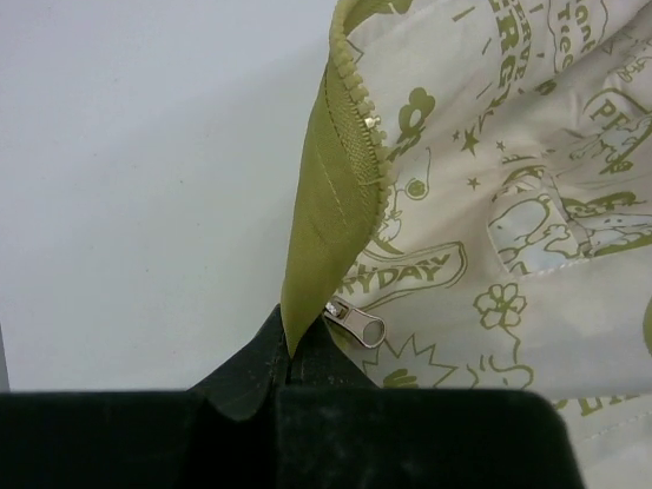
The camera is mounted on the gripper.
Tell me which of the surface at (466,358) and the surface at (190,79) is more distant from the lens.
Options: the surface at (190,79) | the surface at (466,358)

the surface at (190,79)

How far from the camera would you say the surface at (91,146) is?
Options: 1051 millimetres | 637 millimetres | 387 millimetres | 235 millimetres

387 millimetres

Hey, which is nearer the camera, the surface at (574,315) or the surface at (84,298)?
Options: the surface at (574,315) | the surface at (84,298)

the surface at (574,315)

Depth estimate for the surface at (65,273), please.
Options: 377 millimetres | 208 millimetres | 1238 millimetres | 683 millimetres

377 millimetres

Range to the surface at (73,166)?
Options: 215 millimetres | 389 millimetres

389 millimetres

Q: distance between the surface at (84,298) and the surface at (65,273)?
Options: 29 millimetres | 56 millimetres | 15 millimetres

29 millimetres

